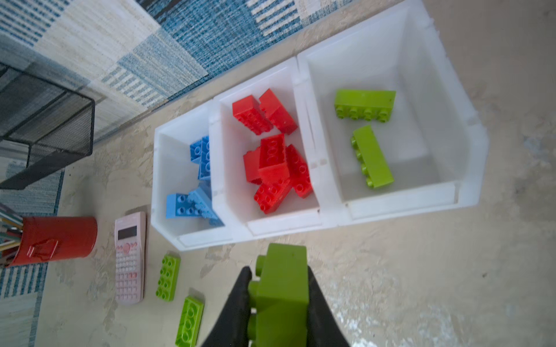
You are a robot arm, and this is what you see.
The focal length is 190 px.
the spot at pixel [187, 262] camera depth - 13.0in.
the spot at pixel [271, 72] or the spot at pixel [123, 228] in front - The spot at pixel [271, 72].
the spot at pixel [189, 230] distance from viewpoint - 12.3in.
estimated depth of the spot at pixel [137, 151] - 18.2in.
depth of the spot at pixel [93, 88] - 16.6in.
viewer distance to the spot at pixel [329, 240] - 9.6in.
